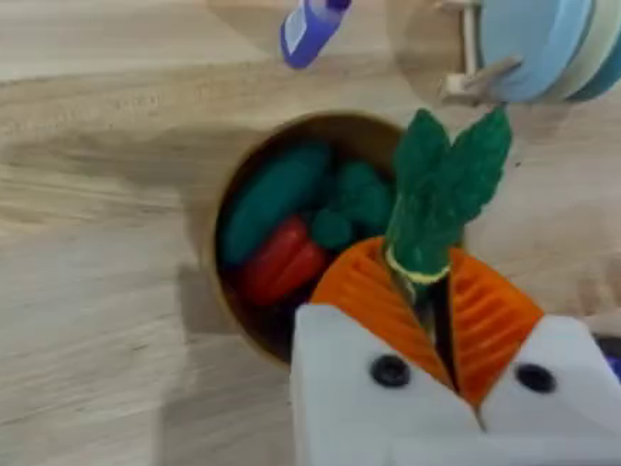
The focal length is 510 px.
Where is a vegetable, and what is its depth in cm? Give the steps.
Pixel: (288, 261)
Opposite edges: (238, 291), (311, 240)
Size in pixels = sqrt((311 - 238)^2 + (291 - 240)^2) = 89 px
True size: about 5.1 cm
Depth = focal length * true size / size in pixels = 510 * 5.1 / 89 = 29.2 cm
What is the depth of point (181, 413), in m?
0.330
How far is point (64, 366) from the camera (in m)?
0.314
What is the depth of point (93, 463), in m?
0.313
